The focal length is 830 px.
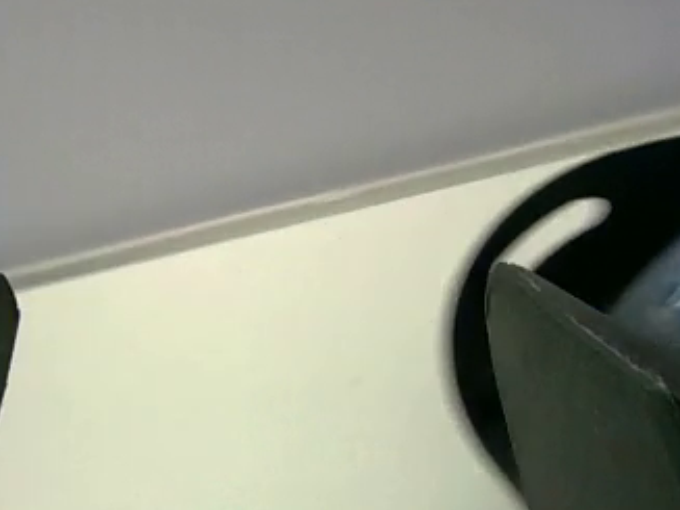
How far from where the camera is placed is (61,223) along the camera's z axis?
0.936 m

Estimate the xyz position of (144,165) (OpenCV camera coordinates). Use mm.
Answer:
(-206, -94, 851)

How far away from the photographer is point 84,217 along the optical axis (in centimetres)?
92.4

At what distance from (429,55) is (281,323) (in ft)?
0.878

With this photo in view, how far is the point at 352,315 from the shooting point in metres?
0.704

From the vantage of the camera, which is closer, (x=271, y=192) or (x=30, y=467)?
(x=30, y=467)

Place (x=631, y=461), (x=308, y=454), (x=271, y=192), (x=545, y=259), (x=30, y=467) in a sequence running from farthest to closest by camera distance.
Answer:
(x=271, y=192) > (x=30, y=467) > (x=308, y=454) > (x=545, y=259) > (x=631, y=461)

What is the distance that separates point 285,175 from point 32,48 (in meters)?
0.279

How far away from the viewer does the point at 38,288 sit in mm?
898

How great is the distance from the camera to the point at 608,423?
0.098 metres

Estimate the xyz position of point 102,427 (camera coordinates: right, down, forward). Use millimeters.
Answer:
(-210, 152, 728)

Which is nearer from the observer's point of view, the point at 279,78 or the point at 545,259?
the point at 545,259

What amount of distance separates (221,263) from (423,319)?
232mm

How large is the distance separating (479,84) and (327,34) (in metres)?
0.142

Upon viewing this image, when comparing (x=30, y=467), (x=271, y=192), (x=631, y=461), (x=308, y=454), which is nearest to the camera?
(x=631, y=461)

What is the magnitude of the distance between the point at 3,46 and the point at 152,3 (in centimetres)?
16.2

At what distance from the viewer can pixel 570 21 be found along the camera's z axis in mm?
669

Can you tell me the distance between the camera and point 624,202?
0.385 m

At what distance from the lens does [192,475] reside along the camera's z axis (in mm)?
662

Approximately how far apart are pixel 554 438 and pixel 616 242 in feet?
0.961

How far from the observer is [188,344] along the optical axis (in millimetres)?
755

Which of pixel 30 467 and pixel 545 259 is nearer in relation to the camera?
pixel 545 259

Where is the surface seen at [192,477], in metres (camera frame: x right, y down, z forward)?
(-0.118, 0.175, 0.660)
